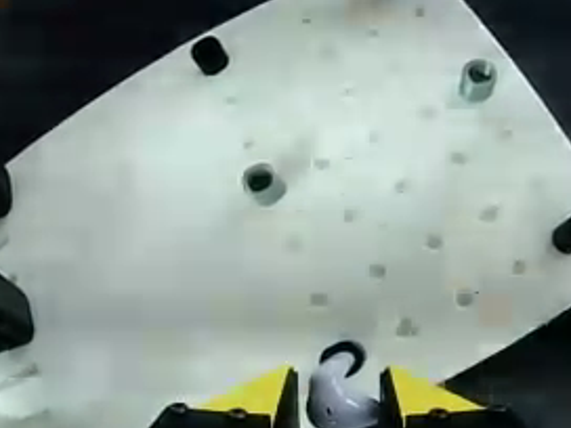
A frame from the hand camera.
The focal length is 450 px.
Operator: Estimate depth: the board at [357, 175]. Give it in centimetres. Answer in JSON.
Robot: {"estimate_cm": 14.2}
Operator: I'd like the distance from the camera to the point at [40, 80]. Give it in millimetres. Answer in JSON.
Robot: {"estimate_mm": 209}
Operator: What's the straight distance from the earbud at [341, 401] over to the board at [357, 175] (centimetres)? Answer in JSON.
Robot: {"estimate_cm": 7.5}
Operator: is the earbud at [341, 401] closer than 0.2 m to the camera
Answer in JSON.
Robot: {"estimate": true}
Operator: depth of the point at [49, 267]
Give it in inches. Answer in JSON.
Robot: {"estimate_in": 6.5}
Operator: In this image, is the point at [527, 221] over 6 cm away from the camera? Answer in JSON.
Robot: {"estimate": true}
